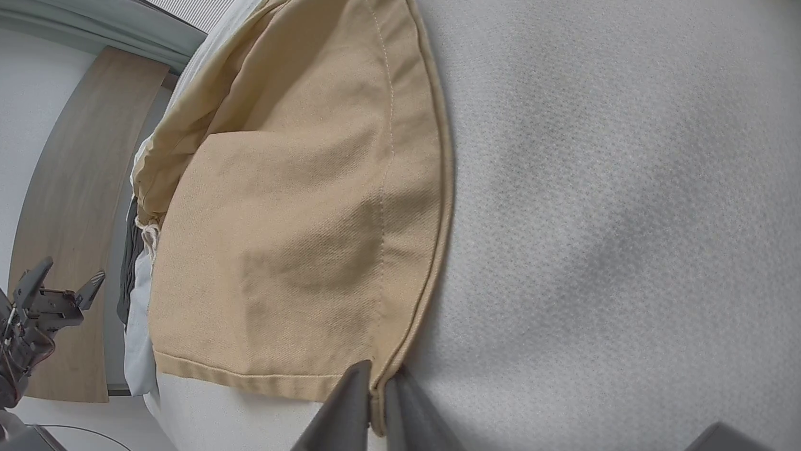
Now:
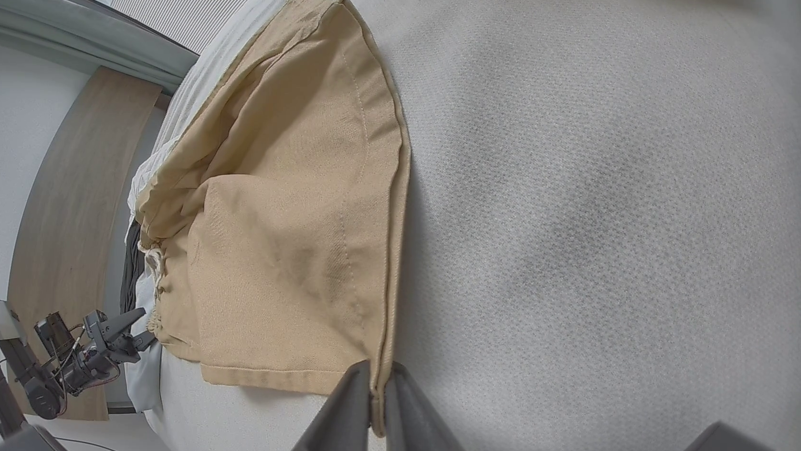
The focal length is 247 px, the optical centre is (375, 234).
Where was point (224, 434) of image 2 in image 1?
[218, 427]
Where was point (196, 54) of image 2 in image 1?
[205, 33]
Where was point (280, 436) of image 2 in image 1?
[278, 440]
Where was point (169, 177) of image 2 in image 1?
[165, 140]
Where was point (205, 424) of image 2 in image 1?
[199, 414]
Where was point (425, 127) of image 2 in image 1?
[476, 55]
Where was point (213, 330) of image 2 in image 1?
[199, 311]
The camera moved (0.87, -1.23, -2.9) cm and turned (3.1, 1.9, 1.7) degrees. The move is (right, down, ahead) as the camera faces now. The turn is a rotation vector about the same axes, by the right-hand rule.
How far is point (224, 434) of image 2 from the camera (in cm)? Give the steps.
Same point in image 1: (218, 427)
Lens distortion: too large to triangulate
Depth ≈ 16.4 cm
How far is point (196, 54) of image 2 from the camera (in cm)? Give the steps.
Same point in image 1: (205, 33)
Lens distortion: too large to triangulate
Depth ≈ 90.1 cm
